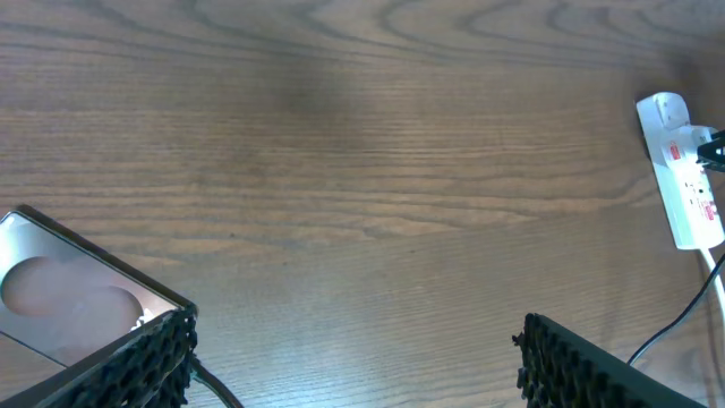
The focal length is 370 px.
gripper advance to level with the phone near (79, 298): 152 millimeters.
the phone near (79, 298) side relative to gripper (left/right): Left.
